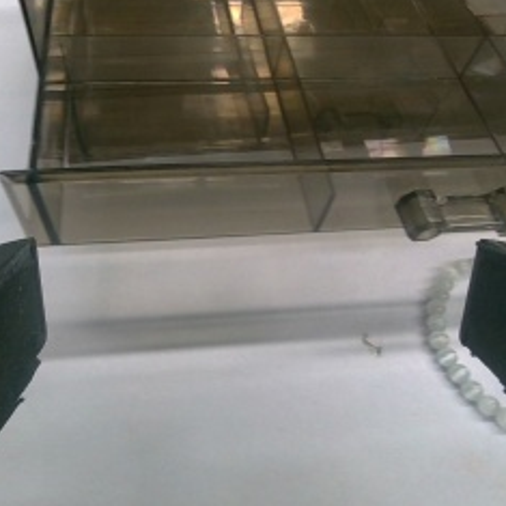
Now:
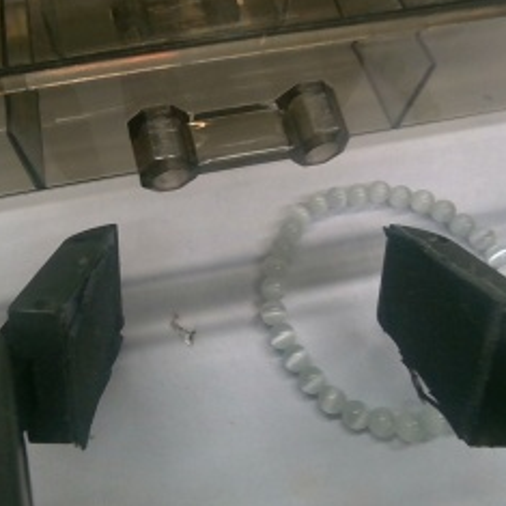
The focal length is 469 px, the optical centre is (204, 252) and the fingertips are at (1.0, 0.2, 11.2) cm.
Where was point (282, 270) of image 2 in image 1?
[442, 311]
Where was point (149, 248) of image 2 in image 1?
[340, 285]
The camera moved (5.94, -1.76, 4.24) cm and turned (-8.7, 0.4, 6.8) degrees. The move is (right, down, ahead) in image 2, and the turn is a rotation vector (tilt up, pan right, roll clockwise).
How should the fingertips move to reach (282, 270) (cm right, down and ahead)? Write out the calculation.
In image 1: (442, 311)
Lens distortion: small
With the camera's turn undone = (442, 311) rotated by (8.7, -0.4, -6.8) degrees = (438, 211)
Shift in x = 438 - 282 = 156 px
Pixels from centre = 438 - 204 = 234 px
Depth = (focal length * move right - pixels from centre * move ahead) / shift = (469 * 5.94 - 234 * 4.24) / 156 = (2785.86 - 992.16) / 156 = 1793.7 / 156 = 11.5 cm
Right of the camera = (x - centre x) * depth / focal length = (282 - 204) * 11.5 / 469 = 1.9 cm
Down from the camera = (y - centre y) * depth / focal length = (270 - 252) * 11.5 / 469 = 0.4 cm
Offset = (right, down, depth) - fingertips = (1.9, 0.4, 11.5) - (1.0, 0.2, 11.2) = (0.9, 0.2, 0.3) cm
Would the fingertips close on that exact spot? yes
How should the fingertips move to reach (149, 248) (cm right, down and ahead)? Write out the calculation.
In image 1: (340, 285)
Lens distortion: small
With the camera's turn undone = (340, 285) rotated by (8.7, -0.4, -6.8) degrees = (336, 198)
Shift in x = 336 - 149 = 187 px
Pixels from centre = 336 - 204 = 132 px
Depth = (focal length * move right - pixels from centre * move ahead) / shift = (469 * 5.94 - 132 * 4.24) / 187 = (2785.86 - 559.68) / 187 = 2226.18 / 187 = 11.9 cm
Right of the camera = (x - centre x) * depth / focal length = (149 - 204) * 11.9 / 469 = -1.4 cm
Down from the camera = (y - centre y) * depth / focal length = (248 - 252) * 11.9 / 469 = -0.1 cm
Offset = (right, down, depth) - fingertips = (-1.4, -0.1, 11.9) - (1.0, 0.2, 11.2) = (-2.4, -0.3, 0.7) cm
Would the fingertips close on that exact spot? maybe
